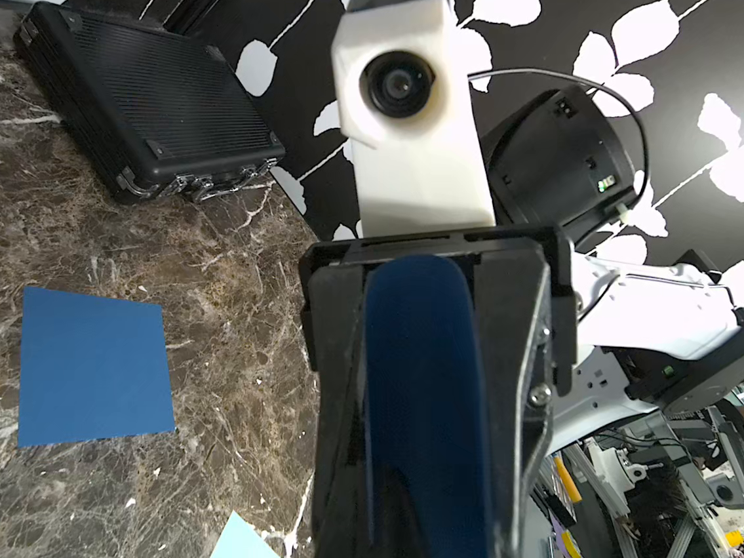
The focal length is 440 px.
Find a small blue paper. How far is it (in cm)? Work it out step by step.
Position in the image: (94, 389)
Edges: (96, 296), (96, 438)
Span in pixels = 438 − 296 = 142 px
Real span ≈ 11.5 cm
Depth = focal length × real span ÷ span in pixels = 440 × 11.5 ÷ 142 = 35.6 cm
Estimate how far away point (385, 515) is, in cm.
6.8
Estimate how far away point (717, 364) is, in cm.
33.6
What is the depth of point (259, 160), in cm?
64.8
